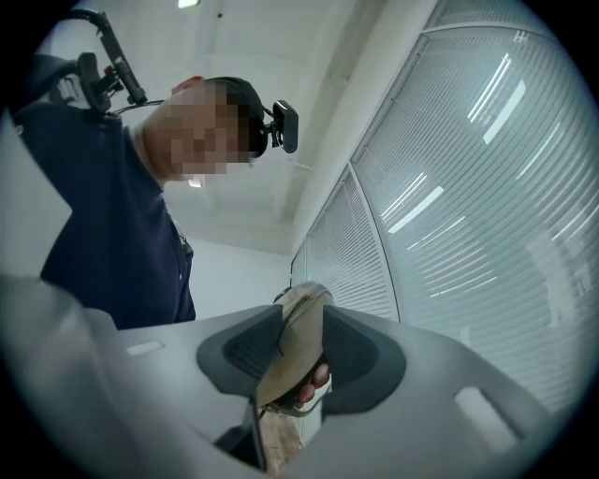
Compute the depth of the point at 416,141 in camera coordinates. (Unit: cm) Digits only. 44.5
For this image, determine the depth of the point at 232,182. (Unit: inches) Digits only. 95.2
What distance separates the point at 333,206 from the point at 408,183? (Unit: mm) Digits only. 766
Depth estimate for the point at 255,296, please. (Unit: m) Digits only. 2.213
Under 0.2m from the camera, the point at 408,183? no
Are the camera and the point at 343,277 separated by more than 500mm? yes
